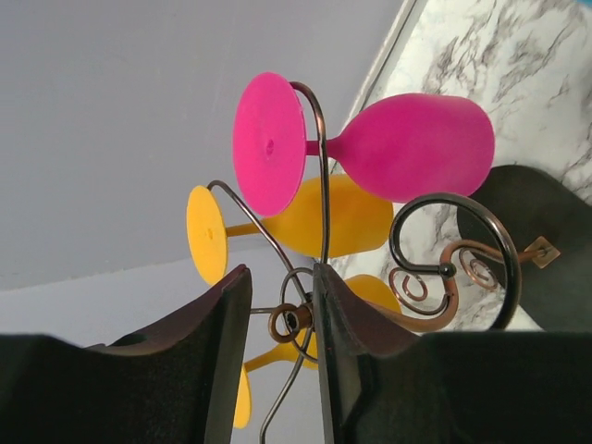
Which is closer: pixel (26, 349), pixel (30, 179)? Format: JSON Answer: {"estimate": "pixel (26, 349)"}
Report the point-to-point distance between pixel (113, 120) and pixel (26, 349). In centimetres, please. Format: JSON Answer: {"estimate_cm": 47.5}
How far is pixel (130, 35) away from pixel (98, 188)? In centimetres, please. Format: JSON Answer: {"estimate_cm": 20.6}
Need depth of pixel (36, 159) from the camera. In centimetres, please. Format: JSON Answer: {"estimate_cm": 42.5}
Estimate depth: pixel (113, 120). In centimetres, please. Format: JSON Answer: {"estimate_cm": 44.0}
Is pixel (130, 35) in front of pixel (46, 194), as seen from the camera? Format: JSON Answer: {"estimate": true}
how far away is pixel (36, 159) from pixel (46, 194)
In centimetres, please. Format: JSON Answer: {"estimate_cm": 5.2}
